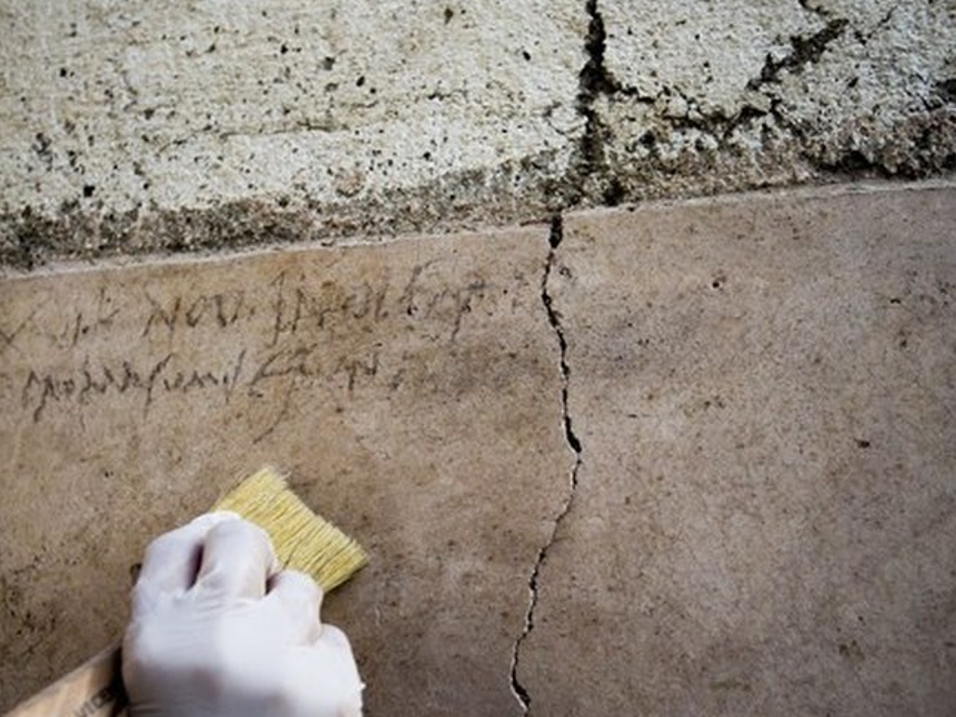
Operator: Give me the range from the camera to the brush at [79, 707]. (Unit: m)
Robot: about 0.342m
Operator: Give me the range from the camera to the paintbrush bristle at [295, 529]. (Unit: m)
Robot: about 0.430m
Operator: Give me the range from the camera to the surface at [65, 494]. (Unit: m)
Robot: about 0.470m
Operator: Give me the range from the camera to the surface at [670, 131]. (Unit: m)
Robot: about 0.459m
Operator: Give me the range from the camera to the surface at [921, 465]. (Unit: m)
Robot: about 0.413m
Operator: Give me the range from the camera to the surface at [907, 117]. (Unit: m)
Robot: about 0.439m
